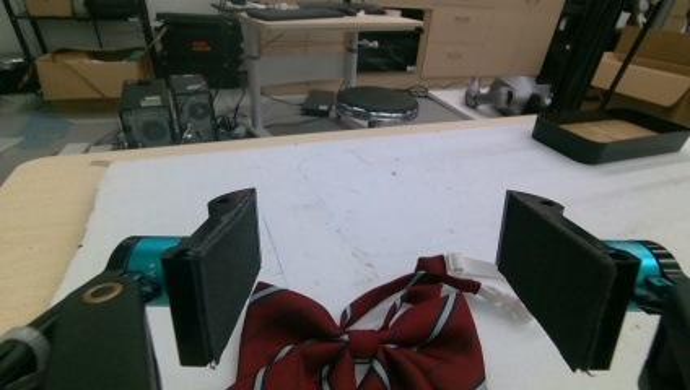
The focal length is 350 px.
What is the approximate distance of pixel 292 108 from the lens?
238.9 cm

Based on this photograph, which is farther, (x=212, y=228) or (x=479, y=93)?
(x=479, y=93)

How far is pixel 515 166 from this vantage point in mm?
411

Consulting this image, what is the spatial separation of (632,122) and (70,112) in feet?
8.221

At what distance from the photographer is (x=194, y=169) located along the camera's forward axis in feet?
1.161

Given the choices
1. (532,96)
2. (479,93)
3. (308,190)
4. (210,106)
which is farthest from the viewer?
(479,93)

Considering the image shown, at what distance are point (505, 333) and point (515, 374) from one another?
0.026 meters

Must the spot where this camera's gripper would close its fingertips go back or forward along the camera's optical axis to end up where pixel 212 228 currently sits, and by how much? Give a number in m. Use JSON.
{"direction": "back", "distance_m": 0.036}

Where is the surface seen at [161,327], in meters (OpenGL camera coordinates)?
(-0.107, -0.078, -0.205)

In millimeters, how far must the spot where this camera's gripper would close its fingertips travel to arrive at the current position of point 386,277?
145

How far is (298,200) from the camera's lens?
32.1 centimetres

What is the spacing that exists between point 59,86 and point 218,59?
93.9cm

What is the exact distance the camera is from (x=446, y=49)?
288.9cm

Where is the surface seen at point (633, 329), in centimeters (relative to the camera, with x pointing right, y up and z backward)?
(18.4, -8.6, -22.4)

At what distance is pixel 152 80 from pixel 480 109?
2.090 m

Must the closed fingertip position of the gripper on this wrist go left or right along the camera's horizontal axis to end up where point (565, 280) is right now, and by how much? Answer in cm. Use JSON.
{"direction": "right", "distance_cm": 3.8}

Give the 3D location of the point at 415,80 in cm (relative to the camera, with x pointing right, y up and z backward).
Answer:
(58.7, 95.5, -293.5)

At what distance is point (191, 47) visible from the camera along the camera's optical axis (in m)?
2.382

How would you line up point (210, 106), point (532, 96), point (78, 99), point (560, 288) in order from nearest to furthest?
point (560, 288) → point (210, 106) → point (78, 99) → point (532, 96)

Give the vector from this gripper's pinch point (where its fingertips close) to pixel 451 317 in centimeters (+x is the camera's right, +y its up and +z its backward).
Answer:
(5.0, -6.1, -8.3)

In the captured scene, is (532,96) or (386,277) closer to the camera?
(386,277)

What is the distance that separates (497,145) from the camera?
18.13 inches

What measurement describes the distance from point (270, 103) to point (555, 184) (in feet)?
7.480

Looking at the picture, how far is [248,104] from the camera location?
86.96 inches

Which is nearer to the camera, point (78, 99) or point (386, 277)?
point (386, 277)

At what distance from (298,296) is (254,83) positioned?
1.694 m

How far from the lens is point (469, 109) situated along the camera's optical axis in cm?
256.8
